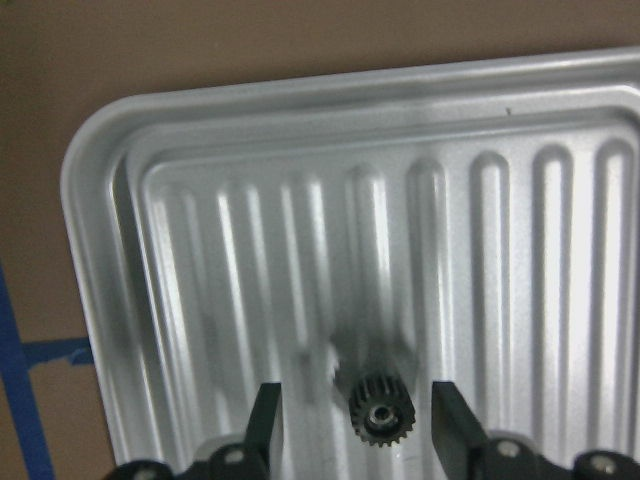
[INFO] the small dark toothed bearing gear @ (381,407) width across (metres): 0.021
